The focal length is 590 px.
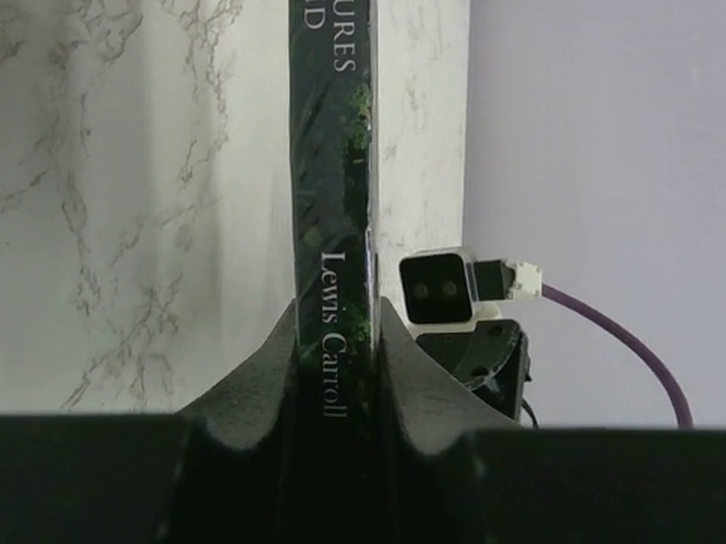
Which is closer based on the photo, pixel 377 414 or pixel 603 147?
pixel 377 414

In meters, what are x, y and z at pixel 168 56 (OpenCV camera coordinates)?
(-0.090, -0.100, 0.265)

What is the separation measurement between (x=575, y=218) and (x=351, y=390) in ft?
2.58

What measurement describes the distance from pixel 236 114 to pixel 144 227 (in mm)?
94

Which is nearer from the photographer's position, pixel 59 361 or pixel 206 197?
pixel 59 361

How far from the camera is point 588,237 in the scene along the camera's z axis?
32.08 inches

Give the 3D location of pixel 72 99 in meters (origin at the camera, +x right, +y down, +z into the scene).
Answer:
(-0.110, -0.066, 0.216)

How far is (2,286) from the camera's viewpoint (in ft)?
0.64

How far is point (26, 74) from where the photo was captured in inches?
7.78

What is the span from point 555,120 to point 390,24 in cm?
39.2

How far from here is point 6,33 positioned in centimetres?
19.0

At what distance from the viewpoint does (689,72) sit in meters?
0.79

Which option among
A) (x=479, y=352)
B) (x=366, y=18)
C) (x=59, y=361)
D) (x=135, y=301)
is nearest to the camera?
(x=366, y=18)

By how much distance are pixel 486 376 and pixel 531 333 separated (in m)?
0.59

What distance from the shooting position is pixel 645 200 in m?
0.79

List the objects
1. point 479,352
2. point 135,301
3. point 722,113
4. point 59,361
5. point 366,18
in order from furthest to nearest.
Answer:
point 722,113 > point 479,352 > point 135,301 > point 59,361 > point 366,18

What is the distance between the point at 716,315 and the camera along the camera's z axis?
75.3 cm

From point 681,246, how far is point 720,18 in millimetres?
314

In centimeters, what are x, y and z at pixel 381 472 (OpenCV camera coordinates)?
(0.3, 3.5, 10.4)

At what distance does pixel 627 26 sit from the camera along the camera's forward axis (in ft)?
2.69

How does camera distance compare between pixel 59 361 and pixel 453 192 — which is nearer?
pixel 59 361

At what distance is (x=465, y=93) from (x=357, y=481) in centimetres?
82.2

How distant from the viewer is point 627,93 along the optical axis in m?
0.81
